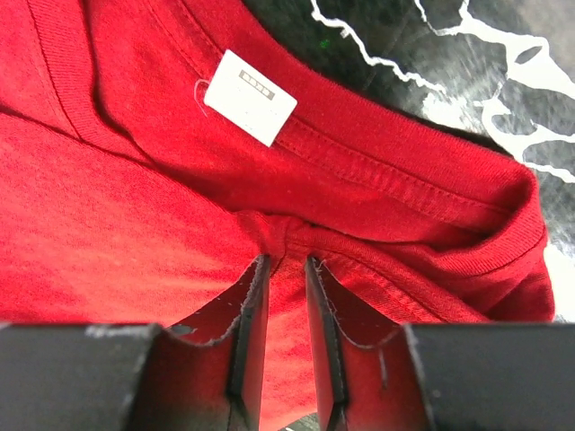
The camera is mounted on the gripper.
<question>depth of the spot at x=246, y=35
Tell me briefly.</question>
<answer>Roughly 0.110 m from the viewpoint.</answer>
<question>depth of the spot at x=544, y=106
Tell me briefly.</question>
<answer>Roughly 0.104 m from the viewpoint.</answer>
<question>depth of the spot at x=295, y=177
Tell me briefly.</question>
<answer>Roughly 0.132 m from the viewpoint.</answer>
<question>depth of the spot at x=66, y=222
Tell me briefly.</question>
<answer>Roughly 0.167 m from the viewpoint.</answer>
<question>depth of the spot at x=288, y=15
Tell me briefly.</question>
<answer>Roughly 0.105 m from the viewpoint.</answer>
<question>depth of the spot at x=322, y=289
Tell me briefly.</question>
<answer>Roughly 0.107 m from the viewpoint.</answer>
